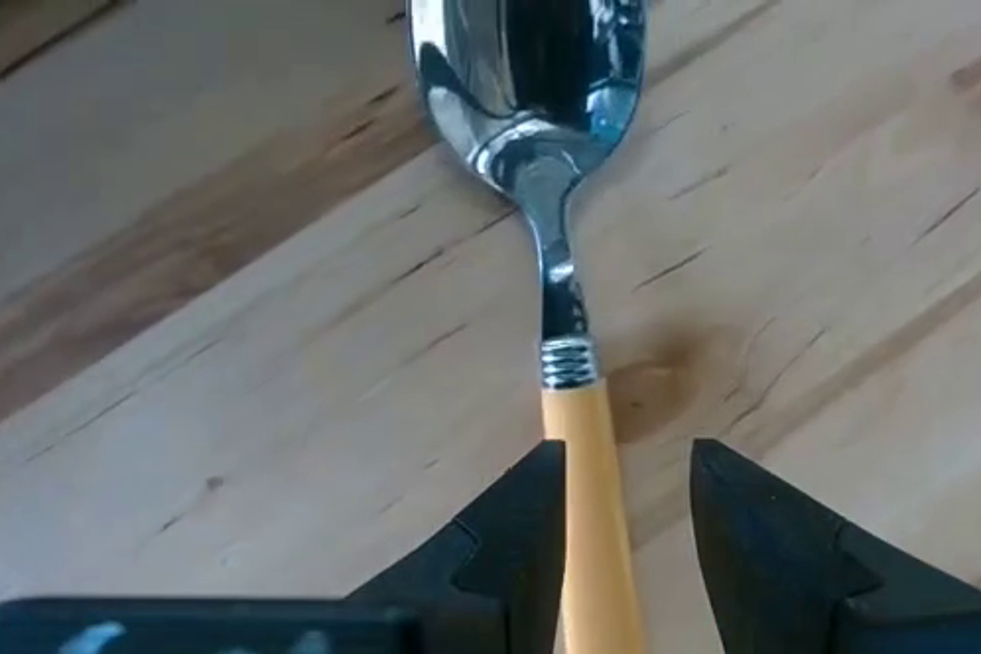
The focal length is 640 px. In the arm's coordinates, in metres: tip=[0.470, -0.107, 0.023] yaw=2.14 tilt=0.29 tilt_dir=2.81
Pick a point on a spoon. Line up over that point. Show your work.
Spoon: at (572, 375)
Where the gripper would land: (603, 435)
Offset right in the picture: about -0.006 m
Offset up in the picture: about 0.012 m
Picture right, in the arm's axes = (cos(yaw), sin(yaw)) = (cos(2.14), sin(2.14)) = (-0.539, 0.842)
Picture up, in the arm's axes = (-sin(yaw), cos(yaw)) = (-0.842, -0.539)
Move = offset right * picture right + offset up * picture up = -0.006 * (-0.539, 0.842) + 0.012 * (-0.842, -0.539) = (-0.007, -0.012) m
Goal = tip + move = (0.470, -0.107) + (-0.007, -0.012) = (0.463, -0.119) m
Distance to move = sqrt((-0.007)^2 + (-0.012)^2) = 0.014 m
Lined up before moving (within 0.02 m)? 0.014 < 0.02, so yes
